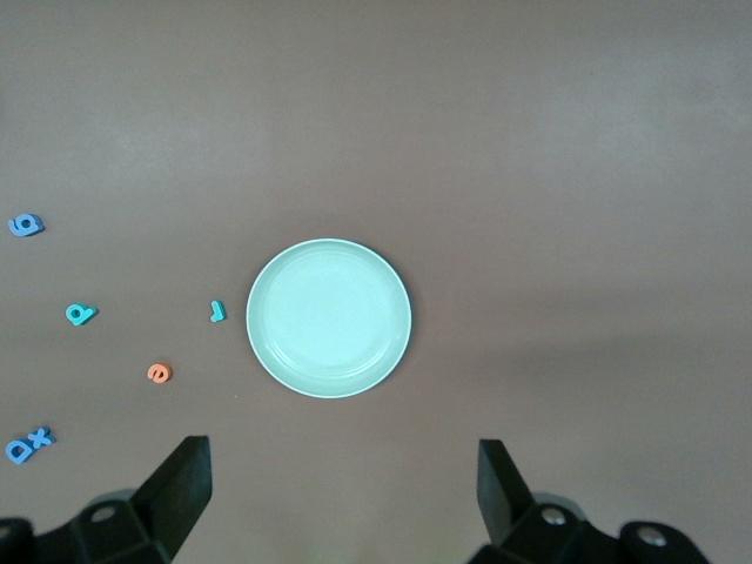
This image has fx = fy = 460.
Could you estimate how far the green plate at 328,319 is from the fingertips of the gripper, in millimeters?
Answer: roughly 410 mm
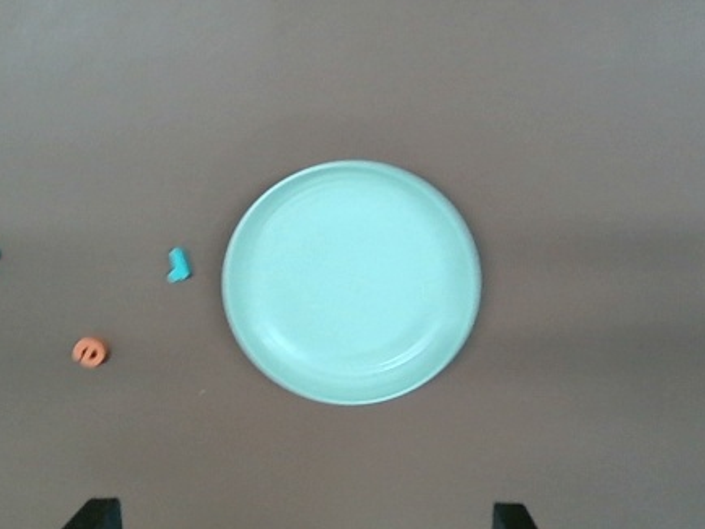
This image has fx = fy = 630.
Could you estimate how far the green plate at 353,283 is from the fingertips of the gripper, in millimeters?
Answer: roughly 354 mm
